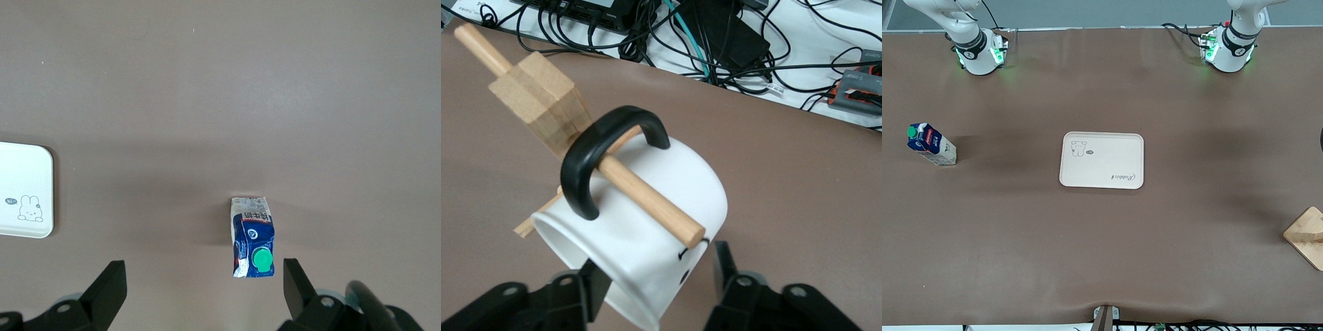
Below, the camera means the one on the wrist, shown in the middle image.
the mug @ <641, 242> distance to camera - 13.8 centimeters
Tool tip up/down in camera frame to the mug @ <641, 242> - Up
